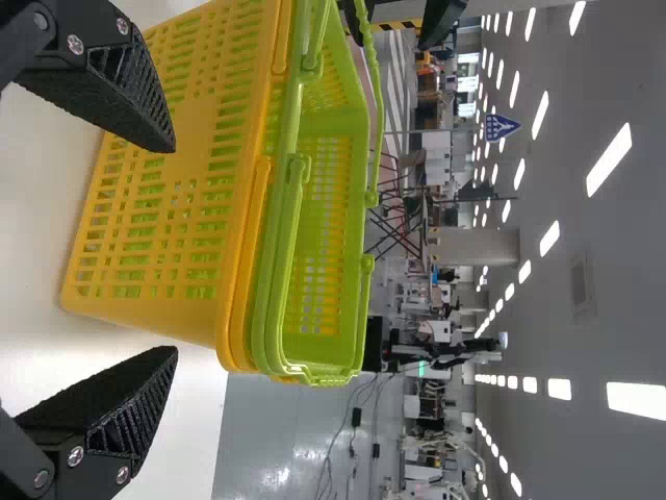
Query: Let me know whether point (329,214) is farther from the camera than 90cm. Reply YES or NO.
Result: NO
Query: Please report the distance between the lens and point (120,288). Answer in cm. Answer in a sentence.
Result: Point (120,288) lies at roughly 30.1cm from the camera.
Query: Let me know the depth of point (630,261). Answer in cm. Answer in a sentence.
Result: The depth of point (630,261) is 391.2cm.
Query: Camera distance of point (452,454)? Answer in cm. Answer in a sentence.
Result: Measured from the camera, point (452,454) is 840.7cm away.
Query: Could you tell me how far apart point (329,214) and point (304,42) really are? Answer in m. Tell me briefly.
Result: Straight-line distance, point (329,214) to point (304,42): 0.248m.
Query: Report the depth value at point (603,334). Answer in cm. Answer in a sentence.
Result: Point (603,334) has a depth from the camera of 448.9cm.
